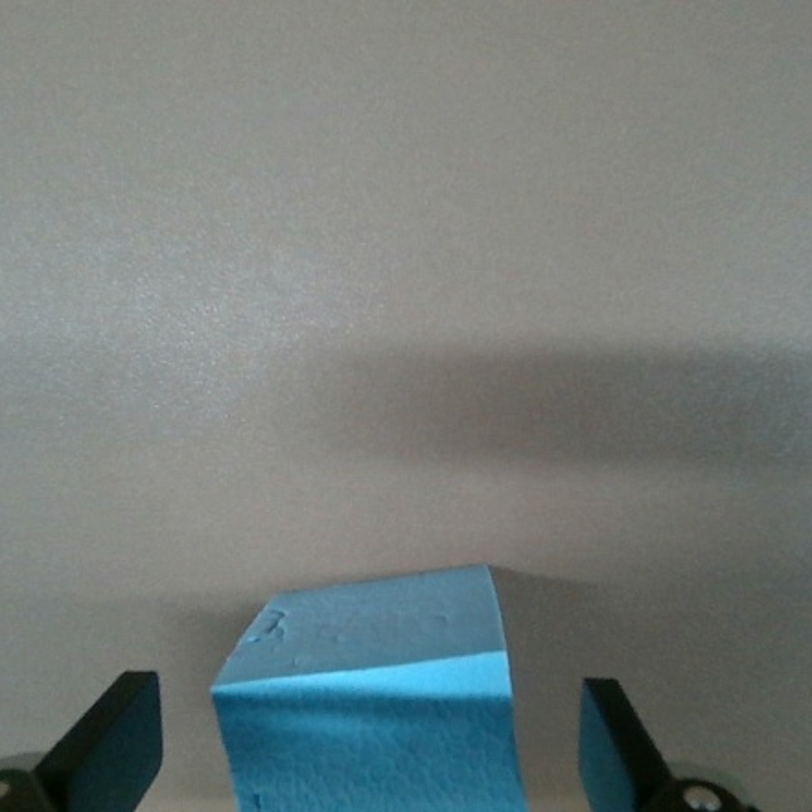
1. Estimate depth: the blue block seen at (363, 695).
13.4 cm
